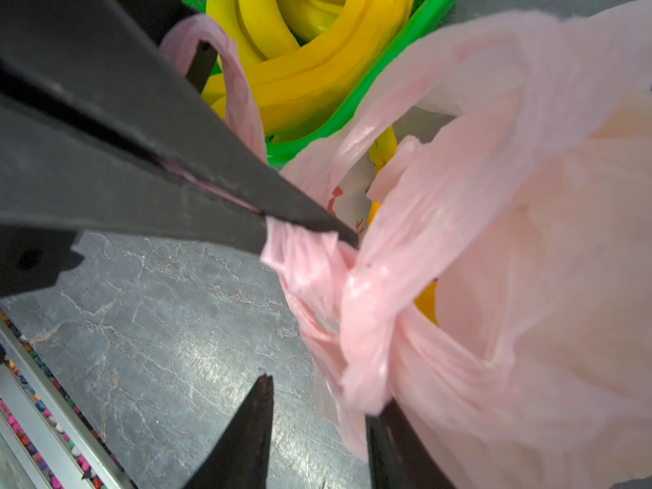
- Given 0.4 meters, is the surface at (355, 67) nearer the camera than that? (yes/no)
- yes
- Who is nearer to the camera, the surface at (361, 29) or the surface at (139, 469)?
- the surface at (361, 29)
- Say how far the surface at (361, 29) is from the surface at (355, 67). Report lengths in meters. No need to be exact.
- around 0.03 meters
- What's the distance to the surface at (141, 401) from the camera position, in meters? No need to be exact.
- around 0.27 meters
